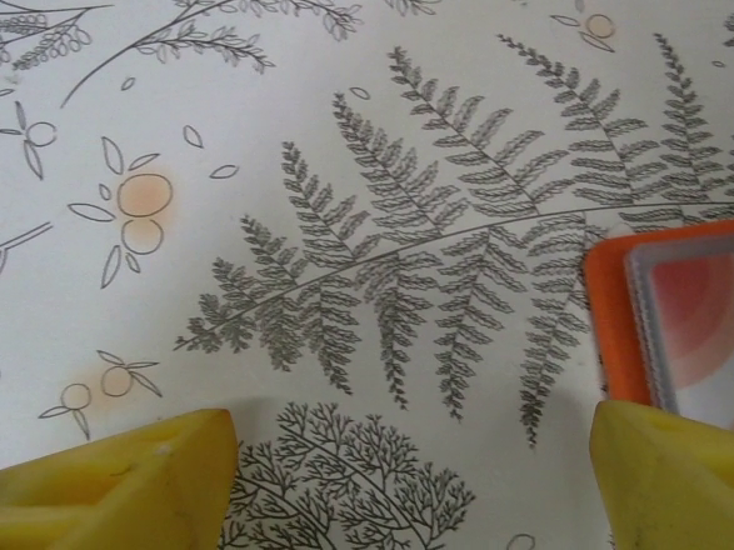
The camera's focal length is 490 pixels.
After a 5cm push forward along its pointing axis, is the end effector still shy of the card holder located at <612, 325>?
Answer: nope
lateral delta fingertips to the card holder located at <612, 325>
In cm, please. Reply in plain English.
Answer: It comes to 4.6cm right.
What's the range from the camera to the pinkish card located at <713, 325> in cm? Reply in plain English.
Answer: I'd say 10.9cm.
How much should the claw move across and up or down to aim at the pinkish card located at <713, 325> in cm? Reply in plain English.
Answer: Approximately 6.8cm right and 0.9cm up.
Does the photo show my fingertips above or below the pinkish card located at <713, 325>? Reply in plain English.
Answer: The fingertips appear below the pinkish card located at <713, 325> in the photo.
